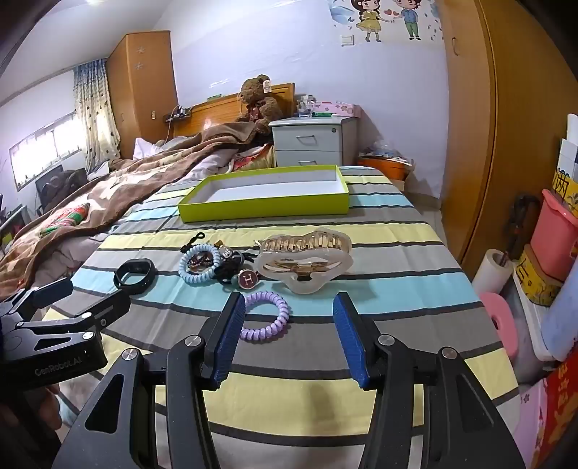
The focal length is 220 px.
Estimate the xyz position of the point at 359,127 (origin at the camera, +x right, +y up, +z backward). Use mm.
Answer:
(480, 760, -1281)

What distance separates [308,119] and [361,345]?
123.8 centimetres

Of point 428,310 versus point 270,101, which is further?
point 270,101

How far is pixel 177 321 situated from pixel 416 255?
0.877ft

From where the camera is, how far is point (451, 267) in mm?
203

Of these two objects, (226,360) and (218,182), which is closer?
(226,360)

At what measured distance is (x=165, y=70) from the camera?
5.213ft

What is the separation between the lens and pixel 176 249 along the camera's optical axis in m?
0.291

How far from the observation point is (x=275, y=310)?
193mm

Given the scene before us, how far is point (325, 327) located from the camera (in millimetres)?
171

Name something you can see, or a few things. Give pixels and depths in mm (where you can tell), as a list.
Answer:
- shallow lime-green box [267,207]: 325 mm
- black wristband [134,276]: 245 mm
- paper roll [489,277]
- blue coil hair tie [199,265]
- purple coil hair tie [266,318]

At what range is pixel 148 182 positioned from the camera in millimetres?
846

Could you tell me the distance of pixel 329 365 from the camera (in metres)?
0.142

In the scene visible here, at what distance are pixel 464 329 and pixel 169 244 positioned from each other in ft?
1.248

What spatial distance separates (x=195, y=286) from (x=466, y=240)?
87.1 cm

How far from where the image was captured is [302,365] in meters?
0.146

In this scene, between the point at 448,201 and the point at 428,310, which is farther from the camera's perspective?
the point at 448,201

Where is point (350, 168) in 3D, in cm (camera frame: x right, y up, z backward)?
(15.3, 17.9, -50.5)
